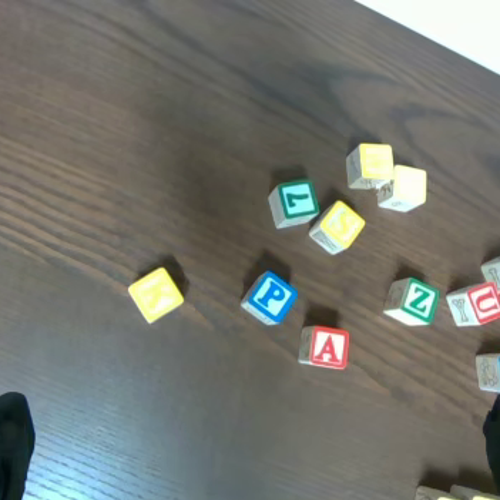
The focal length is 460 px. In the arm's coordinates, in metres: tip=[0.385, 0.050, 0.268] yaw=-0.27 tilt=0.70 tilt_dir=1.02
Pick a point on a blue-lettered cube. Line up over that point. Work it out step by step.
Blue-lettered cube: pixel (269, 298)
Going straight down, the gripper lands at: (170, 374)
Offset right in the picture ≈ 0.070 m
Offset up in the picture ≈ 0.058 m
Picture right, in the arm's axes = (cos(yaw), sin(yaw)) = (cos(-0.27), sin(-0.27)) = (0.964, -0.267)
Picture up, in the arm's axes = (-sin(yaw), cos(yaw)) = (0.267, 0.964)
Move = offset right × picture right + offset up × picture up = 0.070 × (0.964, -0.267) + 0.058 × (0.267, 0.964) = (0.083, 0.037) m
New position = tip + move = (0.385, 0.050) + (0.083, 0.037) = (0.468, 0.087) m
Distance to move = √(0.083² + 0.037²) = 0.091 m
Lined up to begin with (within 0.02 m)? 0.091 ≥ 0.02, so no
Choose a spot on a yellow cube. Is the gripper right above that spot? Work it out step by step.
Yellow cube: pixel (402, 193)
Going straight down, the gripper lands at: (170, 374)
Offset right in the picture ≈ 0.184 m
Offset up in the picture ≈ 0.152 m
Picture right, in the arm's axes = (cos(yaw), sin(yaw)) = (cos(-0.27), sin(-0.27)) = (0.964, -0.267)
Picture up, in the arm's axes = (-sin(yaw), cos(yaw)) = (0.267, 0.964)
Move = offset right × picture right + offset up × picture up = 0.184 × (0.964, -0.267) + 0.152 × (0.267, 0.964) = (0.218, 0.097) m
New position = tip + move = (0.385, 0.050) + (0.218, 0.097) = (0.603, 0.147) m
Distance to move = √(0.218² + 0.097²) = 0.239 m
Lined up (within 0.02 m)? 0.239 ≥ 0.02, so no
